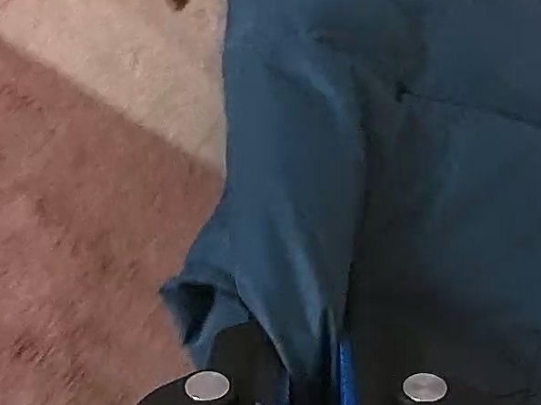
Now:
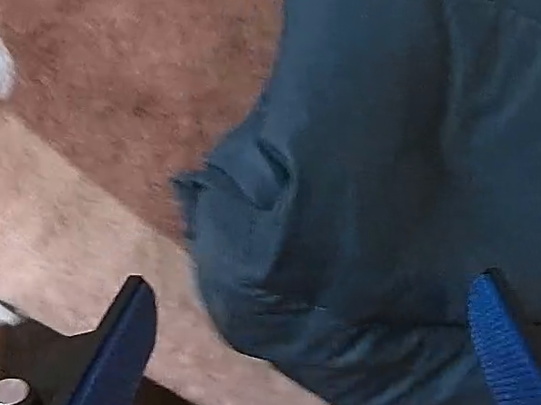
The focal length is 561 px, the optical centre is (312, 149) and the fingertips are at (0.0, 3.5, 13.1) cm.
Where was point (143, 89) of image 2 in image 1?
[17, 333]
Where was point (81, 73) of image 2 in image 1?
out of view
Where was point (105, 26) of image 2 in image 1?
out of view
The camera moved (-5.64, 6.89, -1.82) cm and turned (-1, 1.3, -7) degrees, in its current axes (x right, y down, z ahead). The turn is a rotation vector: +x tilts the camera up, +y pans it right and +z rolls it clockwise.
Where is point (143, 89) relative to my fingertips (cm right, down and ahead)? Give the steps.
Same point in image 1: (17, 333)
Lens distortion: too large to triangulate
Depth by eye ≈ 18.5 cm
Right of the camera ≈ -5.8 cm
Down from the camera ≈ -2.0 cm
From the fingertips = (right, down, depth) - fingertips = (-5.8, -2.0, 18.5) - (0.0, 3.5, 13.1) = (-5.8, -5.5, 5.4) cm
Between the fingers? no
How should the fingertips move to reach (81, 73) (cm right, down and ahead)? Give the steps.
Same point in image 1: out of view, so can't triangulate
Depth by eye ≈ 17.4 cm
Right of the camera ≈ -7.7 cm
Down from the camera ≈ -2.5 cm
From the fingertips = (right, down, depth) - fingertips = (-7.7, -2.5, 17.4) - (0.0, 3.5, 13.1) = (-7.7, -6.0, 4.3) cm
Between the fingers? no
